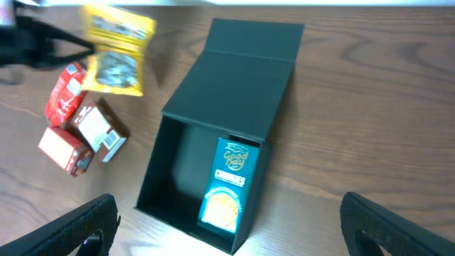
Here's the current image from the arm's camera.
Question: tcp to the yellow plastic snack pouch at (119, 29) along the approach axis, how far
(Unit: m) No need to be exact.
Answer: 0.37 meters

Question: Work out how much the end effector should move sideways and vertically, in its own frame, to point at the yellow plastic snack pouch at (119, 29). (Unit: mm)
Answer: left by 194 millimeters; up by 59 millimeters

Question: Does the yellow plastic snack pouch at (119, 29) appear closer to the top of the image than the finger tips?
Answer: yes

